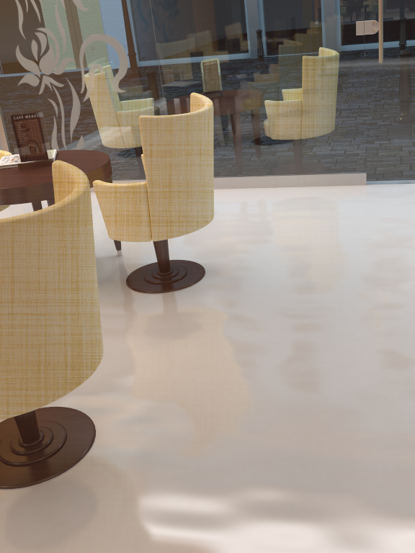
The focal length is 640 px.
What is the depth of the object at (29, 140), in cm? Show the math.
Edge pixels: (26, 112), (33, 162)
True size ≈ 29.6 cm
Size in pixels = sqrt((33 - 26)^2 + (162 - 112)^2) = 50 px
Distance = focal length * true size / size in pixels = 640 * 29.6 / 50 = 378.9 cm
